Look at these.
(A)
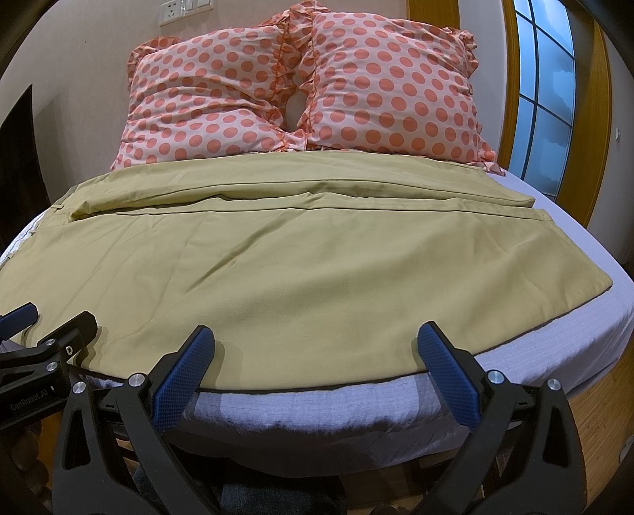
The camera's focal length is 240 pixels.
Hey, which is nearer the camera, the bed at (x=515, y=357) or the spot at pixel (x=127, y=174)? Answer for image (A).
bed at (x=515, y=357)

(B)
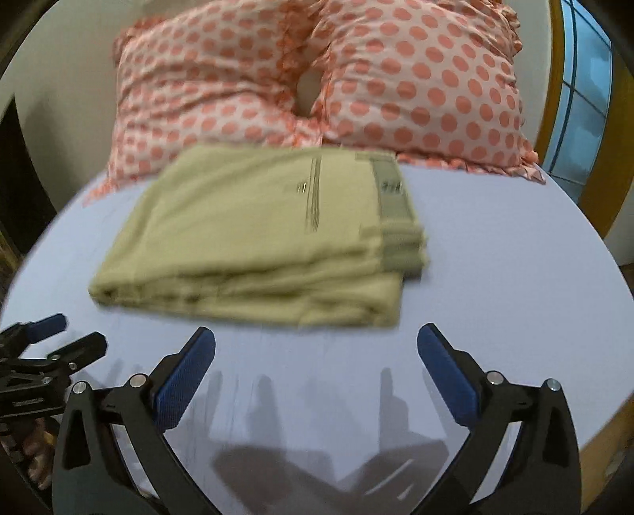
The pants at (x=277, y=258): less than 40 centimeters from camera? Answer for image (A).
yes

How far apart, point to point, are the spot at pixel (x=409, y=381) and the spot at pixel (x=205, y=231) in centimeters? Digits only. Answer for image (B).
21.2

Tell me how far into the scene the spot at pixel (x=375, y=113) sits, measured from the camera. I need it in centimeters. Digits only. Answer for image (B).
31.1

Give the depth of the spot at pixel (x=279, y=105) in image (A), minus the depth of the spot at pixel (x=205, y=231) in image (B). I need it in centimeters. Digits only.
32.4

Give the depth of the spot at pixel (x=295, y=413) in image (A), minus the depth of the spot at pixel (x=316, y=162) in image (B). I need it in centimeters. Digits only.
-19.5

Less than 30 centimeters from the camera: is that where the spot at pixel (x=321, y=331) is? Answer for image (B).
yes

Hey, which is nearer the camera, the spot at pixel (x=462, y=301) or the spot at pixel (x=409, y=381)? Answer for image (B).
spot at pixel (x=409, y=381)

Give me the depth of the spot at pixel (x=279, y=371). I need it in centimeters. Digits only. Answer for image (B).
14.5

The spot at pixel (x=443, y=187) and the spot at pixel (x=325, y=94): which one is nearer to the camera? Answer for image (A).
spot at pixel (x=443, y=187)

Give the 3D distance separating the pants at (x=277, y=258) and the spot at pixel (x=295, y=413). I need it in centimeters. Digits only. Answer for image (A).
10.9

